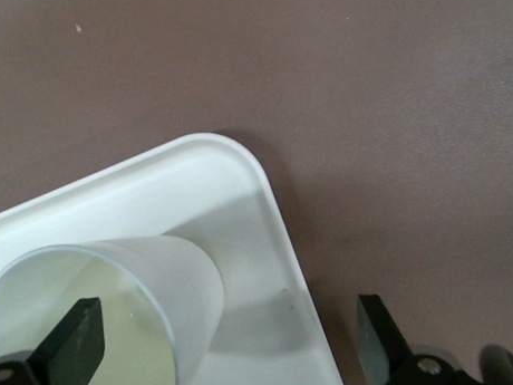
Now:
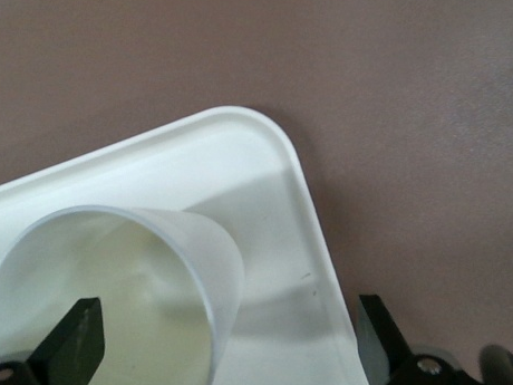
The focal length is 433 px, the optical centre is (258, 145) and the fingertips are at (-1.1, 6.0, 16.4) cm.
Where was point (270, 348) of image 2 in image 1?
[250, 360]
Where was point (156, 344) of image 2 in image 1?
[139, 362]
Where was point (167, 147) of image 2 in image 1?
[144, 175]
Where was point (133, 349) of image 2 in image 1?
[119, 369]
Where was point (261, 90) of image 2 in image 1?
[232, 115]
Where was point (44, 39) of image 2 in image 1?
[26, 73]
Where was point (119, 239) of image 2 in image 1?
[103, 265]
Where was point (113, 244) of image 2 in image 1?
[97, 269]
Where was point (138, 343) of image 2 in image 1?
[121, 363]
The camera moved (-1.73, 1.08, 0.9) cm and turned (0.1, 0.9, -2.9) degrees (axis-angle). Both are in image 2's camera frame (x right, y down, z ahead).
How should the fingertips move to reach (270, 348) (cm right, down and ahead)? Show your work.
In image 1: (250, 360)
Lens distortion: small
Corrected for the turn = (250, 360) rotated by (-0.1, -0.9, 2.9) degrees = (232, 360)
Shift in x = 232 − 270 = -38 px
Pixels from centre = 232 − 258 = -26 px
Depth = (focal length × move right − pixels from centre × move ahead) ÷ shift = (433 × (-1.73) − (-26) × 0.9) ÷ (-38) = (-749.09 − (-23.4)) ÷ (-38) = -725.69 ÷ (-38) = 19.1 cm
Right of the camera = (x − centre x) × depth ÷ focal length = (270 − 258) × 19.1 ÷ 433 = 0.5 cm
Down from the camera = (y − centre y) × depth ÷ focal length = (348 − 145) × 19.1 ÷ 433 = 9.0 cm
From the fingertips = (right, down, depth) − fingertips = (0.5, 9.0, 19.1) − (-1.1, 6.0, 16.4) = (1.6, 3.0, 2.7) cm
Between the fingers? no
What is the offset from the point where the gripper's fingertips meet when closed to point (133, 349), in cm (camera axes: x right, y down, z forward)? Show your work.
In image 1: (119, 369)
Lens distortion: small
Corrected for the turn = (119, 369) rotated by (-0.1, -0.9, 2.9) degrees = (100, 364)
Shift in x = 100 − 133 = -33 px
Pixels from centre = 100 − 258 = -158 px
Depth = (focal length × move right − pixels from centre × move ahead) ÷ shift = (433 × (-1.73) − (-158) × 0.9) ÷ (-33) = (-749.09 − (-142.2)) ÷ (-33) = -606.89 ÷ (-33) = 18.4 cm
Right of the camera ≈ -5.4 cm
Down from the camera ≈ 8.8 cm
From the fingertips = (right, down, depth) − fingertips = (-5.4, 8.8, 18.4) − (-1.1, 6.0, 16.4) = (-4.3, 2.8, 2.0) cm
Between the fingers? no
